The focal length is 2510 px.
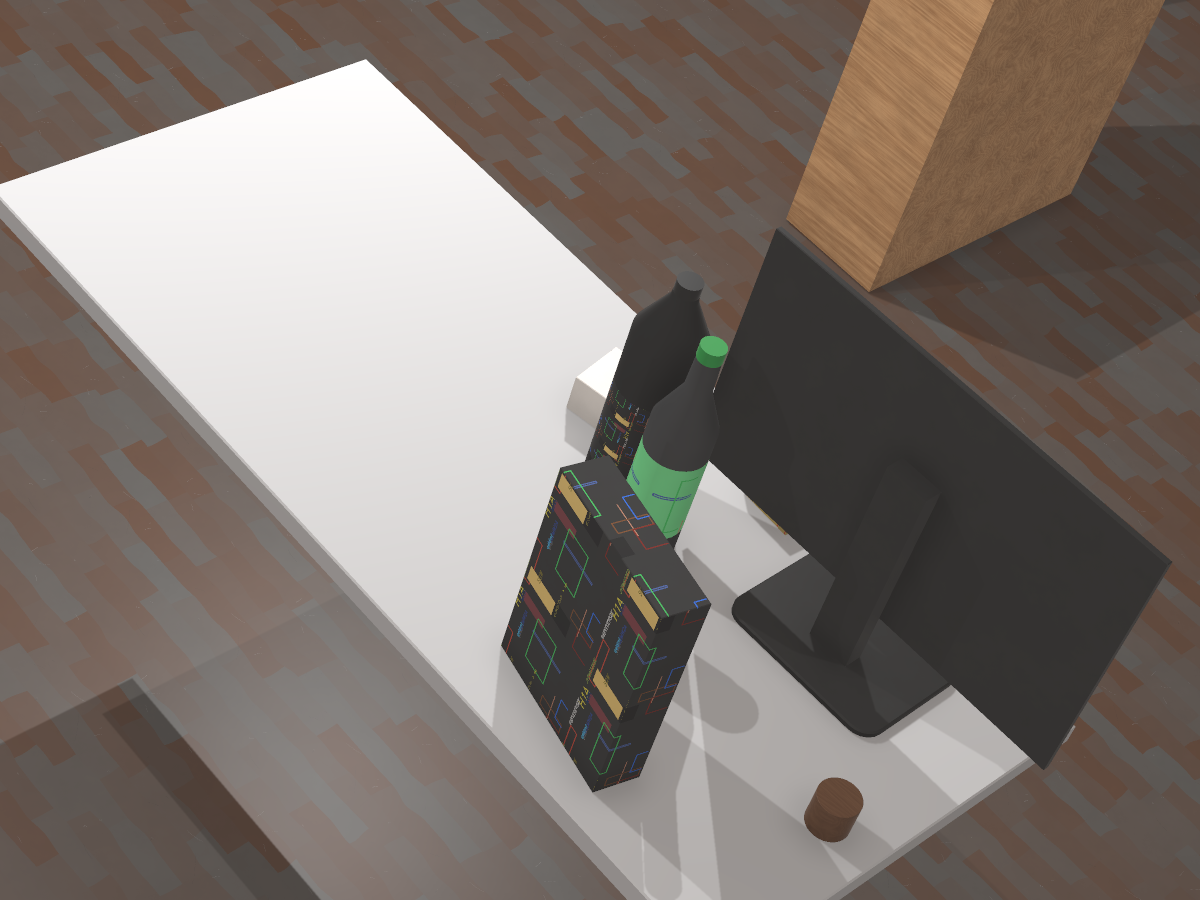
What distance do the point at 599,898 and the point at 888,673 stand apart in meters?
0.819

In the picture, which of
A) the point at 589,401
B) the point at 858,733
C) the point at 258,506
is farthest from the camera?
the point at 258,506

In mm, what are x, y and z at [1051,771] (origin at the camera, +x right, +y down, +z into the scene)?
(674, 480, 3752)

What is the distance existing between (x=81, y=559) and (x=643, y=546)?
4.659 feet

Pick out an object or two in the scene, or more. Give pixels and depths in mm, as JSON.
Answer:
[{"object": "monitor", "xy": [913, 523], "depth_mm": 2566}, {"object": "box", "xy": [603, 622], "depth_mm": 2444}]

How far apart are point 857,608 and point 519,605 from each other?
1.207ft

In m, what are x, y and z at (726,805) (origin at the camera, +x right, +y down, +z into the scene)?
(0.129, 0.364, 2.571)

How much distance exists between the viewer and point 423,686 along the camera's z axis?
3578 mm

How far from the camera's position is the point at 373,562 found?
8.801ft

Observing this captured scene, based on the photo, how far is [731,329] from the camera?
4268mm

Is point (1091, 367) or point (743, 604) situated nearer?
point (743, 604)

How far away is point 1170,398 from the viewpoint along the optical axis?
4.421 m

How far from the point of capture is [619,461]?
2777 millimetres

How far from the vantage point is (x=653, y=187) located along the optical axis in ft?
14.705

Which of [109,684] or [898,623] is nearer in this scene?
[898,623]

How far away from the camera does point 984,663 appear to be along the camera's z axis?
2.608m

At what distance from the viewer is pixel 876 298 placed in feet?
14.492

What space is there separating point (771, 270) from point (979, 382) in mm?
1780
